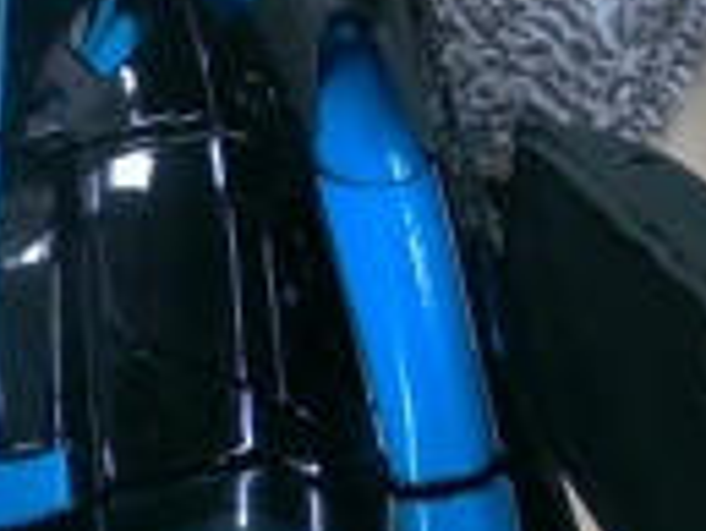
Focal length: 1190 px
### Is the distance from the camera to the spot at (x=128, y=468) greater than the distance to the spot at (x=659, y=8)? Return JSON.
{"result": false}

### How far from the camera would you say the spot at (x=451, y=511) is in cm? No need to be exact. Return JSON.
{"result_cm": 8}

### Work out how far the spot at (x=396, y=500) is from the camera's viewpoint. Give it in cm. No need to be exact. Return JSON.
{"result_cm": 8}

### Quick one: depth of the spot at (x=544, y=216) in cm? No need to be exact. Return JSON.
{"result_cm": 9}

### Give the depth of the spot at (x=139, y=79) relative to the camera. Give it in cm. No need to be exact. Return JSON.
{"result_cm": 9}

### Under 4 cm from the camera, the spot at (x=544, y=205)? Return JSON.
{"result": false}

